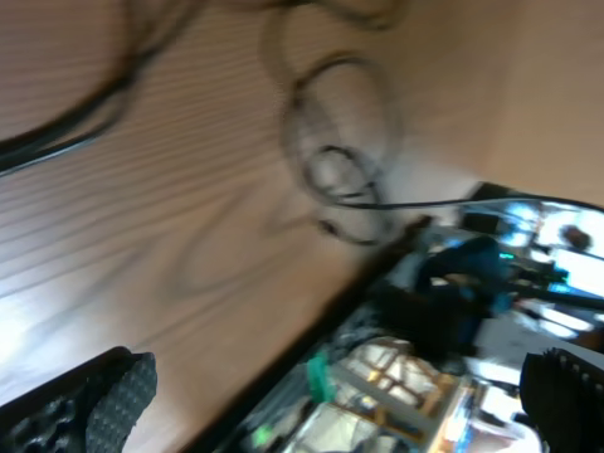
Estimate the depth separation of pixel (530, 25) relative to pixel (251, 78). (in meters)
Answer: about 0.462 meters
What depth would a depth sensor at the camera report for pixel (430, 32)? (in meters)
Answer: about 0.467 meters
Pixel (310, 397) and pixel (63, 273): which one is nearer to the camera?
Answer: pixel (63, 273)
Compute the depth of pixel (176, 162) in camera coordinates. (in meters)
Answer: about 0.254 meters
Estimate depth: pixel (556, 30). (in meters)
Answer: about 0.716 meters
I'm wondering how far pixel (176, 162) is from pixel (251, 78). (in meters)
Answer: about 0.077 meters
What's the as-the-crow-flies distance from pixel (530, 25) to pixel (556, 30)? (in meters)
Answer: about 0.049 meters
